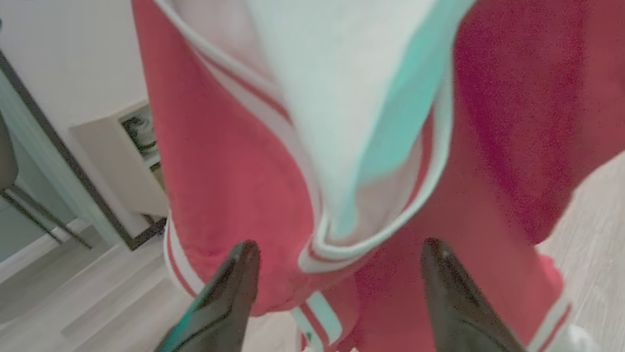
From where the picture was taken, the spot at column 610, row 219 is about 787 mm away.
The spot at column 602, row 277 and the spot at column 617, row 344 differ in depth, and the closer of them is the spot at column 617, row 344.
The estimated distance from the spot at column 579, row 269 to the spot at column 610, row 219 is 162 mm.
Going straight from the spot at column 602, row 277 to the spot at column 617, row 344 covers 143 mm.
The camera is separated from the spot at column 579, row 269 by 711 mm.
